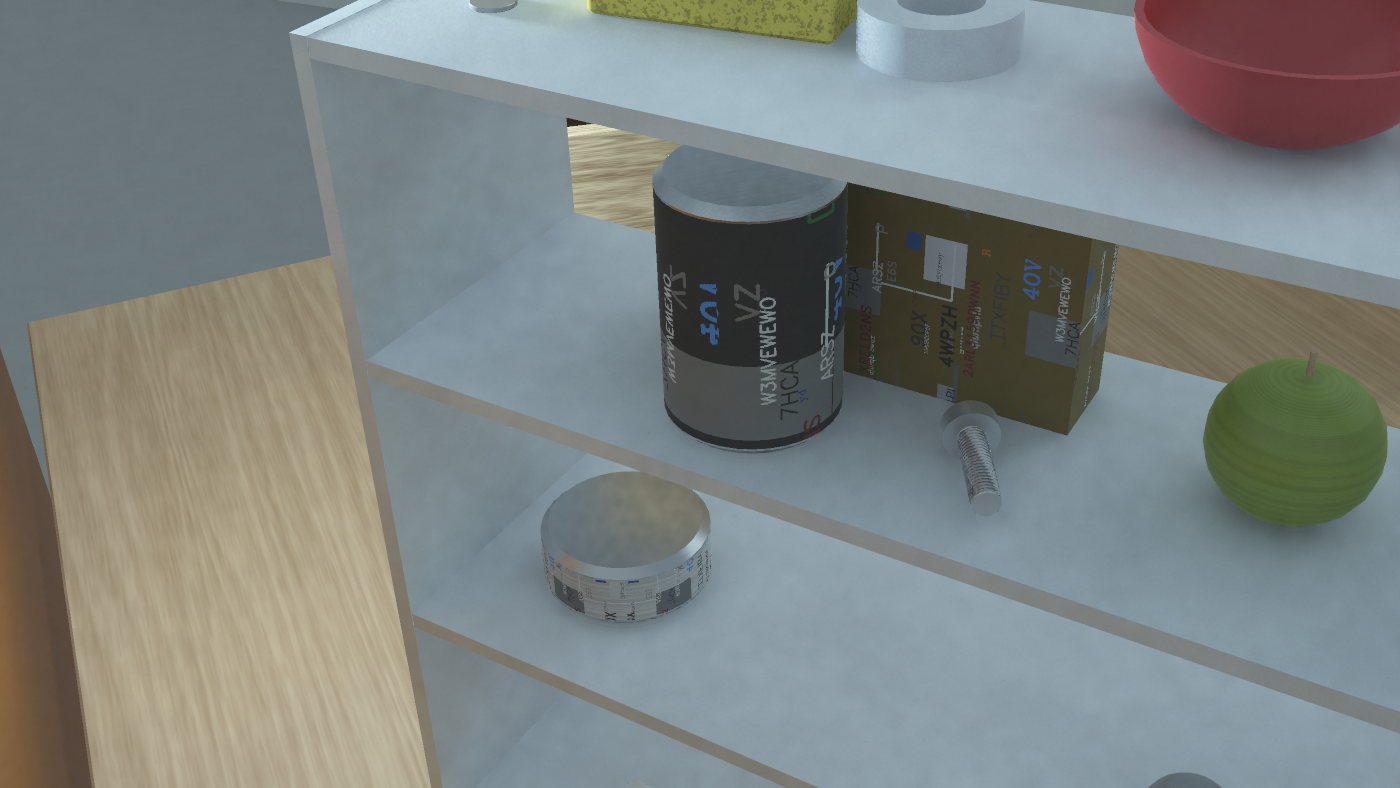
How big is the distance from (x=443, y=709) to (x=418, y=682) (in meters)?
0.03

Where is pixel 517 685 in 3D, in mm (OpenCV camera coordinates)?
(-104, 166, 876)

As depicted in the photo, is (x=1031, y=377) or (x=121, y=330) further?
(x=121, y=330)

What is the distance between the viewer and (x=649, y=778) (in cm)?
86.8

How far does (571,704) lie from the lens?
0.92m

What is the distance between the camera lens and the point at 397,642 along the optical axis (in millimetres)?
979

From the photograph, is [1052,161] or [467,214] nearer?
[1052,161]

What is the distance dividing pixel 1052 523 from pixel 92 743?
62.0 centimetres

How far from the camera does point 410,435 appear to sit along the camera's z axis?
72.5cm

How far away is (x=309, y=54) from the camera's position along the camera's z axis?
0.60m

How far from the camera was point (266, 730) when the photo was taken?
3.017 feet

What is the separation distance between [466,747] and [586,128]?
0.36 m

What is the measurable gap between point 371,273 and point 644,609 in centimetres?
21.0

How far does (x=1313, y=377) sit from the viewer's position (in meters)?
0.55

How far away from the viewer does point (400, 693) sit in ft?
3.09

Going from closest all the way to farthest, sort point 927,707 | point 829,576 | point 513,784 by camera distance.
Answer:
point 927,707
point 829,576
point 513,784

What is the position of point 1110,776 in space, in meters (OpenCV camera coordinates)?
(0.177, 0.165, 0.665)
